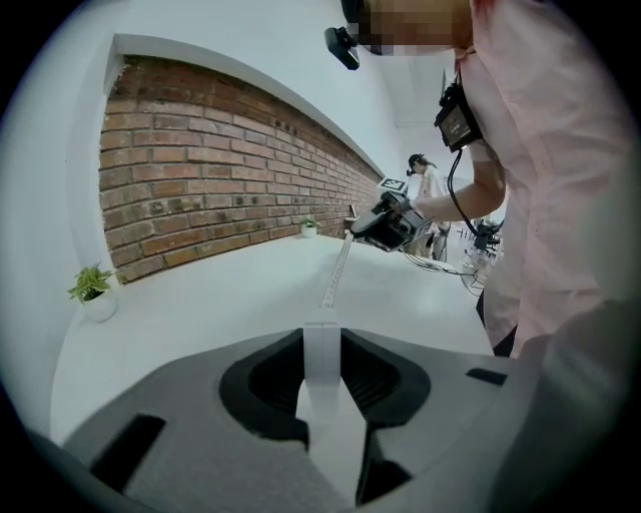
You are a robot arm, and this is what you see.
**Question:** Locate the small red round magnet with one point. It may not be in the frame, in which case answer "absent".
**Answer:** absent

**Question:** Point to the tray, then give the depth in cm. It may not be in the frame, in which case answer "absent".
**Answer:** absent

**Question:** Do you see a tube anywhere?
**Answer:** No.

